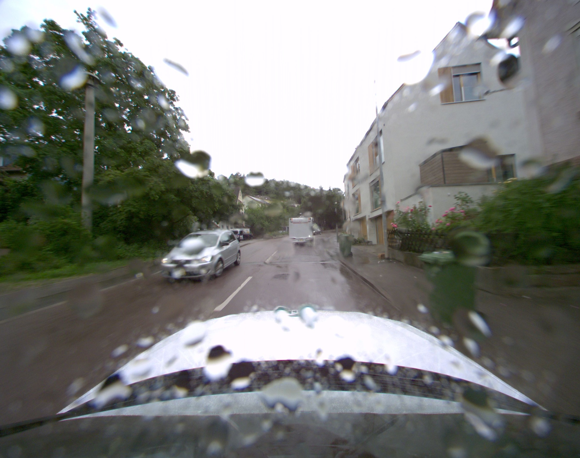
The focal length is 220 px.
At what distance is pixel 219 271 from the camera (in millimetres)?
7279

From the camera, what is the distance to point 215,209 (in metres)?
16.0

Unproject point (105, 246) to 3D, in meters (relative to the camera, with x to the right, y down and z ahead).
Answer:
(-9.27, 0.91, 10.69)

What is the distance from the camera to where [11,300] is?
4.87 metres

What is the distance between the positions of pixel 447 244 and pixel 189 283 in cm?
779

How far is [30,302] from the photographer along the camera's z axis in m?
4.68

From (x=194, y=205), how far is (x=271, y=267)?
6.50 meters

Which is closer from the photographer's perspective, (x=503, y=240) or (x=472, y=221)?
(x=503, y=240)

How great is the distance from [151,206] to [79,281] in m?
5.92

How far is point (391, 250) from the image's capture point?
8.35 meters

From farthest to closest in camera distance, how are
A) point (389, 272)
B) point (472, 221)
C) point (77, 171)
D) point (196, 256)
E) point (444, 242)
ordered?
point (77, 171) > point (196, 256) > point (389, 272) > point (444, 242) > point (472, 221)

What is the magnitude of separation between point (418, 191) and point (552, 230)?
6.96m

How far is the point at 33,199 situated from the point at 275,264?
819 inches

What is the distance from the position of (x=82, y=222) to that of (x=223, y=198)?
8429 millimetres

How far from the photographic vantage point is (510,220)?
15.0ft

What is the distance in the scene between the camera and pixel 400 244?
833cm

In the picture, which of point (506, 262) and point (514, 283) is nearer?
point (514, 283)

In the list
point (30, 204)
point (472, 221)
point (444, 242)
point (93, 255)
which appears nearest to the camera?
point (472, 221)

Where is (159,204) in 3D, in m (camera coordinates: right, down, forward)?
(-7.28, -1.24, 11.71)

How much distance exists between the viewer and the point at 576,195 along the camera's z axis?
418cm

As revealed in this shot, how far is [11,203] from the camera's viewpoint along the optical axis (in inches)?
618

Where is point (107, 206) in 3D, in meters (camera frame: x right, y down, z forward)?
(-12.69, -1.43, 14.80)
